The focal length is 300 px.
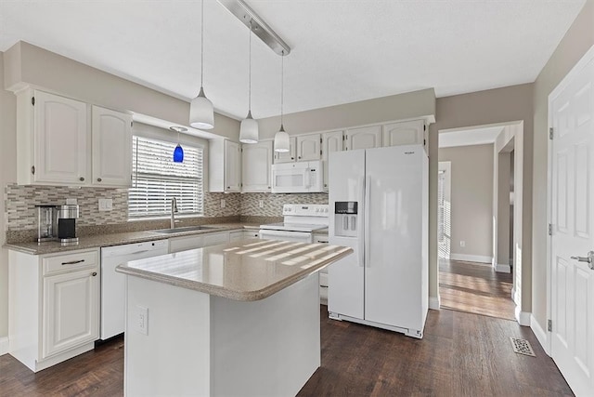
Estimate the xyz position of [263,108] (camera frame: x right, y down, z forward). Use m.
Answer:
(-0.46, -1.24, 4.05)

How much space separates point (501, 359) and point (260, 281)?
2.37 m

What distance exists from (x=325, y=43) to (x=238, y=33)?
67cm

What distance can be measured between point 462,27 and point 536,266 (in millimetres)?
2290

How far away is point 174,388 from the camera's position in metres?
1.41

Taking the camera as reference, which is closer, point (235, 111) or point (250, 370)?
point (250, 370)

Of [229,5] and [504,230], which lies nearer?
[229,5]

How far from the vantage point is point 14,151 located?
2.46 metres

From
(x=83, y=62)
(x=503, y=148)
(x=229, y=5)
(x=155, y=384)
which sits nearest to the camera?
(x=155, y=384)

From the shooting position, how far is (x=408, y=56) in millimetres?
2555

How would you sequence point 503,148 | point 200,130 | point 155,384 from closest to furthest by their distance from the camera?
point 155,384 < point 200,130 < point 503,148

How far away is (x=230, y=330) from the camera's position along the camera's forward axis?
142cm

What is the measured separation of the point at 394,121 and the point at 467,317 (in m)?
2.34

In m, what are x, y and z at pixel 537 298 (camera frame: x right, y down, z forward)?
(2.29, 0.95, 2.81)

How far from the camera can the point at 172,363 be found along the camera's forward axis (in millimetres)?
1412

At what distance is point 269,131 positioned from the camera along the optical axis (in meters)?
4.49

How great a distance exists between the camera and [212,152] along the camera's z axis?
4484mm

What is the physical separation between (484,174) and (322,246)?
5255 millimetres

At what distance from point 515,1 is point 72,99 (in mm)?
3439

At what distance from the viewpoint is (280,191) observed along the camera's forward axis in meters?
4.24

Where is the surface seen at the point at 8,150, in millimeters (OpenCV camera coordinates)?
(-2375, -398, 2434)

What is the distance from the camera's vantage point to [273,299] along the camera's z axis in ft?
5.69

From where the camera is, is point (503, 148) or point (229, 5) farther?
point (503, 148)
